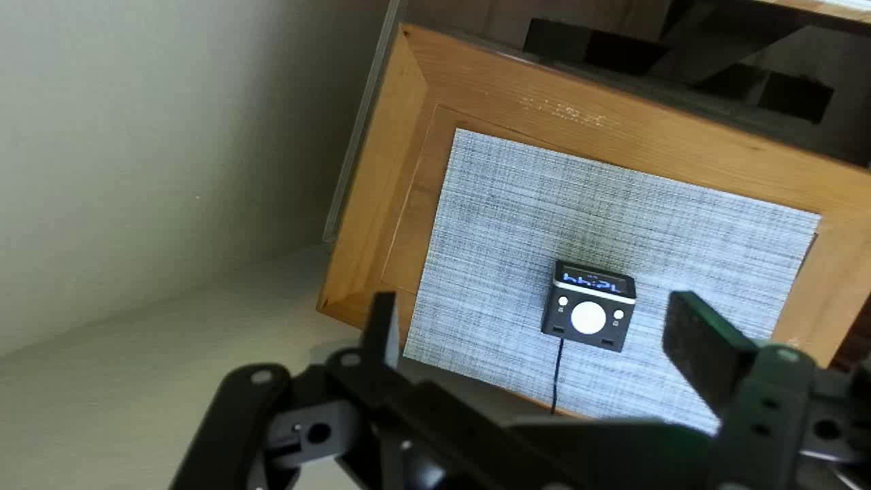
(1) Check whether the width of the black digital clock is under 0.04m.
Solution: no
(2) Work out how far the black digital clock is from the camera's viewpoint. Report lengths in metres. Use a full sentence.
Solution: Looking through the camera, the black digital clock is about 0.583m away.
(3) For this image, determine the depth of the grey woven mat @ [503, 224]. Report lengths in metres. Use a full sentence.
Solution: From where the picture was taken, the grey woven mat is about 0.659m away.
